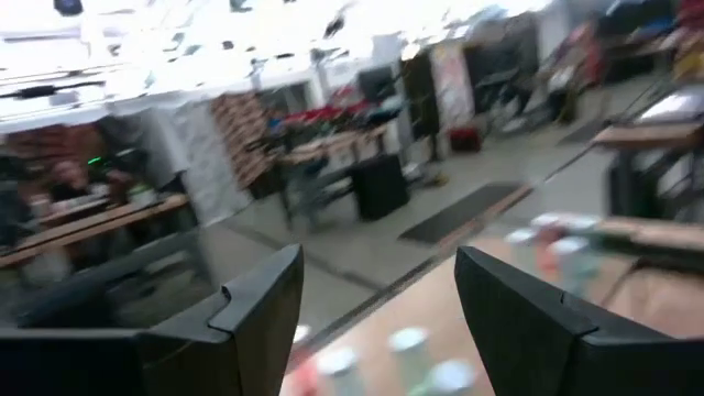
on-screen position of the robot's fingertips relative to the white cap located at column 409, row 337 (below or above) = Above.
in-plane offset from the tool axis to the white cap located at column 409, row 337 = Right by 1.3 inches, down by 5.5 inches.
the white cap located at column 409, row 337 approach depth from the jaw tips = 5.1 inches.
